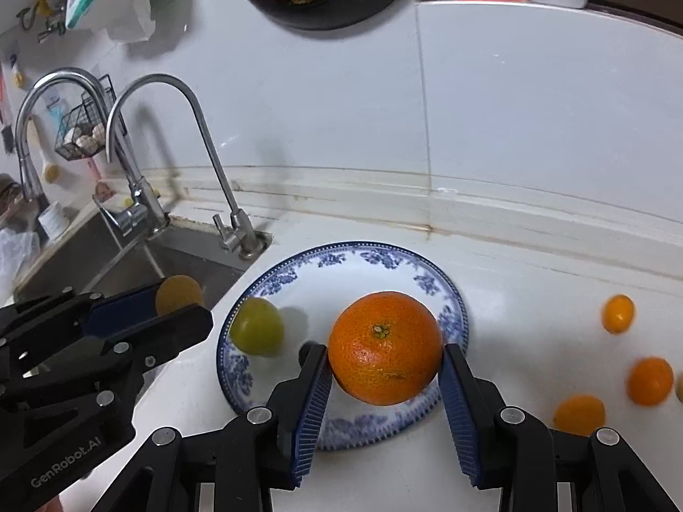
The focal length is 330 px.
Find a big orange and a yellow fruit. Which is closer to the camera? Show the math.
Big orange: pixel (384, 341), depth ≈ 10.4 cm
Yellow fruit: pixel (617, 314), depth ≈ 23.0 cm
Depths: 10.4 < 23.0
Closer to the camera: big orange
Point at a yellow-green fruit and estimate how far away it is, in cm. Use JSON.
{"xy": [258, 326], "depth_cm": 24.8}
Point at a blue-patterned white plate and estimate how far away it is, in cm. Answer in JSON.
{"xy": [321, 280], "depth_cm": 33.2}
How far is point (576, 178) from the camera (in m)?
0.281
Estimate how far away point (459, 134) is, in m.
0.307
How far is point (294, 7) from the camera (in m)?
0.239
